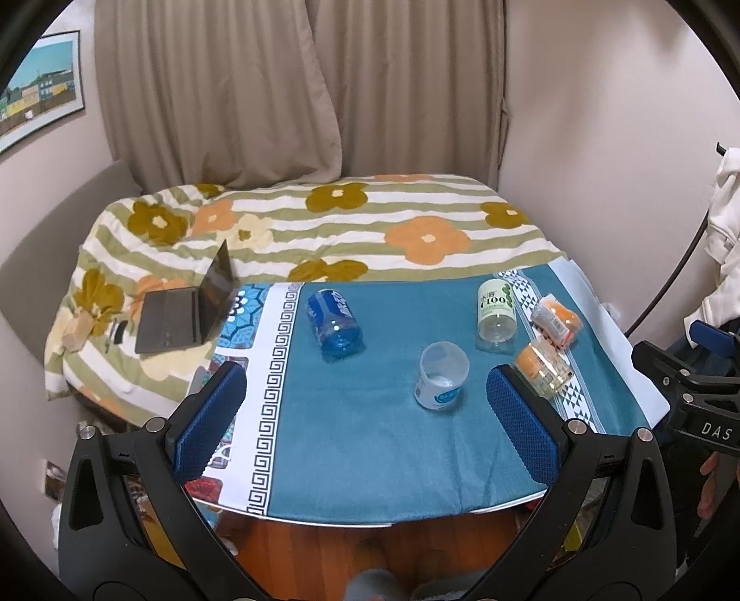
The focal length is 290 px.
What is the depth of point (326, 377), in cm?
40.5
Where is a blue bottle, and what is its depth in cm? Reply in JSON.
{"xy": [334, 316], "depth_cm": 41.3}
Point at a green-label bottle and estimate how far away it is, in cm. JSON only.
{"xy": [496, 309], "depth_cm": 41.4}
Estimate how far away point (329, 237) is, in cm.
103.9
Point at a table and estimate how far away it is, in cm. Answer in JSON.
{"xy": [378, 509], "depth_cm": 25.5}
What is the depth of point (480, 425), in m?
0.327
